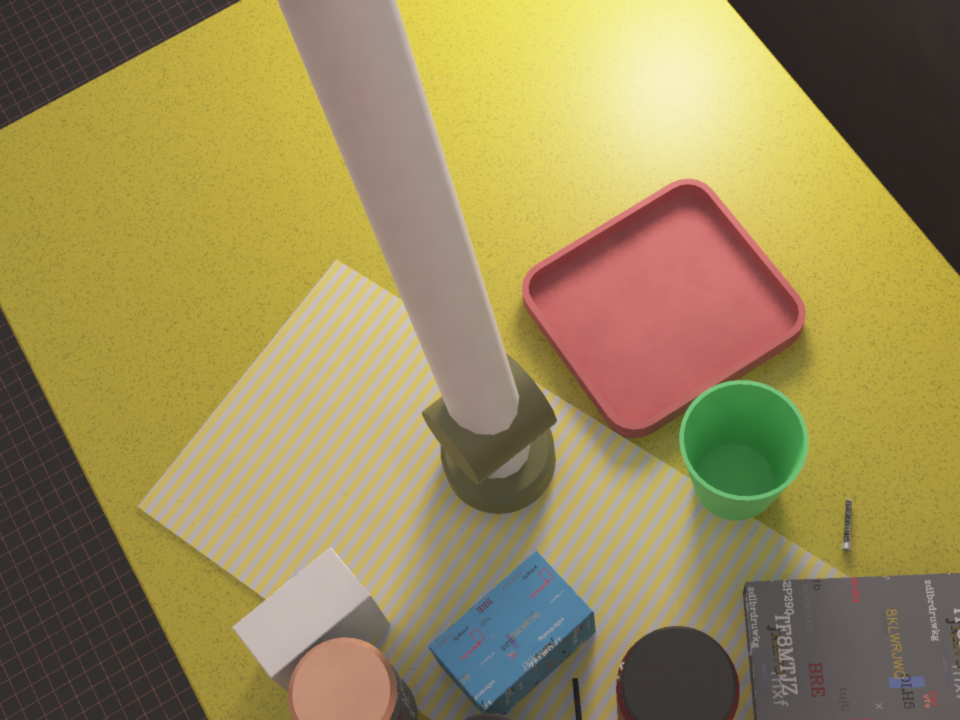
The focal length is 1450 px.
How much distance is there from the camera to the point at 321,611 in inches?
39.45

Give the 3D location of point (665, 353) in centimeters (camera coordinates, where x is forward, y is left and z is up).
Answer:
(115.5, -14.8, 0.5)

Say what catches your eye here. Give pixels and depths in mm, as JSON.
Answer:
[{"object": "bolt", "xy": [847, 526], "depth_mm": 1084}, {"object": "tray", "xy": [662, 306], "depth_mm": 1171}]

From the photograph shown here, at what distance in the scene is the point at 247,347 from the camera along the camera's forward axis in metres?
1.20

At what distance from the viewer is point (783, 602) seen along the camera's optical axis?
104.0 centimetres

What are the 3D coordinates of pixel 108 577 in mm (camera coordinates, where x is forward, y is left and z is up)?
(1963, 504, -295)

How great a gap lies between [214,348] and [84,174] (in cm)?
21.6

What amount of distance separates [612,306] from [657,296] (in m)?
0.04

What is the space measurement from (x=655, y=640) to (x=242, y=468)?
0.39 metres

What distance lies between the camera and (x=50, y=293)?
4.046 ft

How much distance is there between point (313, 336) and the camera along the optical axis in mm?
1191

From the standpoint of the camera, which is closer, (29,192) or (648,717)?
(648,717)

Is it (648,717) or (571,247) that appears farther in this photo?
(571,247)

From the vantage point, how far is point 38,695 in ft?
6.26

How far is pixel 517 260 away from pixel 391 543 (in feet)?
0.85

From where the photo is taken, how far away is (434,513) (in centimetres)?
112.2

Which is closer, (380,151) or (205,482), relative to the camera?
(380,151)

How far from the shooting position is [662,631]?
3.047ft
